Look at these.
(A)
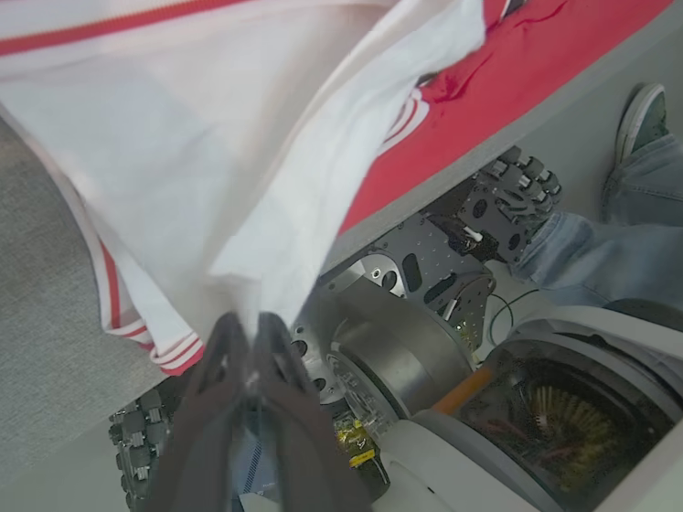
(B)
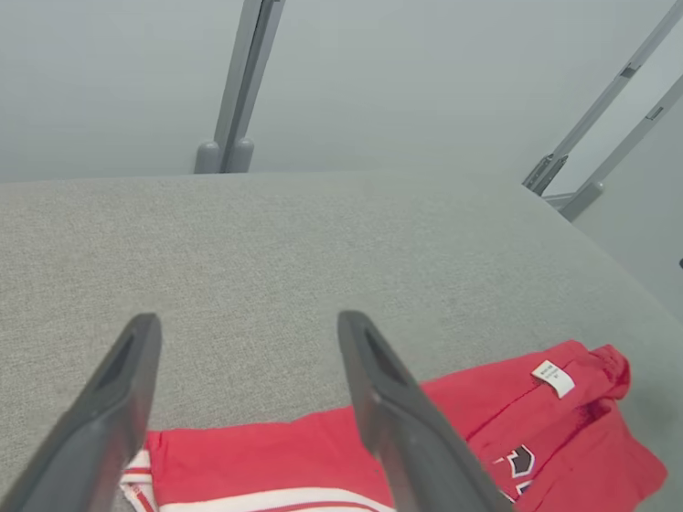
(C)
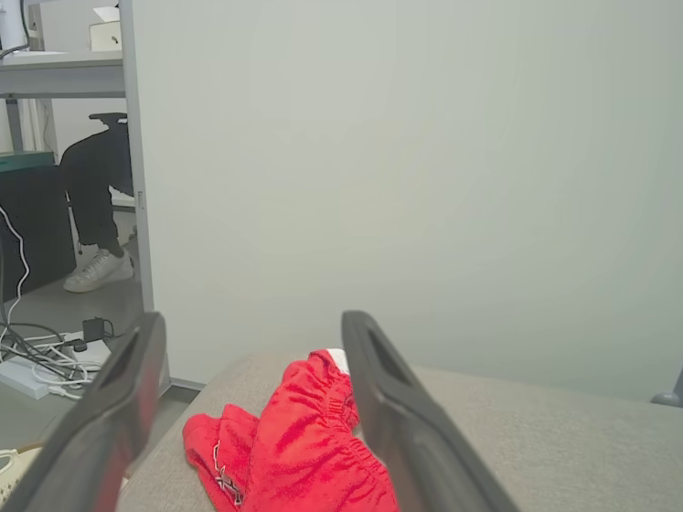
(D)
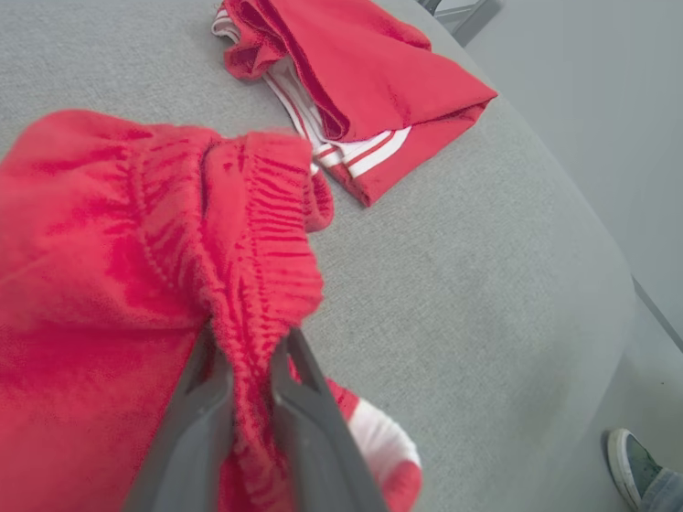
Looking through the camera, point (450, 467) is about 273 mm away.
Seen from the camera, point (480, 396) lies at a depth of 312 mm.
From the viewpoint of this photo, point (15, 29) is 251 mm away.
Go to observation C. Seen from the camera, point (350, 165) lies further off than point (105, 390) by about 704 mm.
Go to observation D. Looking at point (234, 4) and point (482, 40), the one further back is point (482, 40).
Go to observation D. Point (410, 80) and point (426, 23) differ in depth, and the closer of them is point (410, 80).
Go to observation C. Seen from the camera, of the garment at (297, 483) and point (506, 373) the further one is point (506, 373).
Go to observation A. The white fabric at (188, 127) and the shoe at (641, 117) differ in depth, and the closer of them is the white fabric.
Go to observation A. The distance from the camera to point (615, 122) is 892 mm.
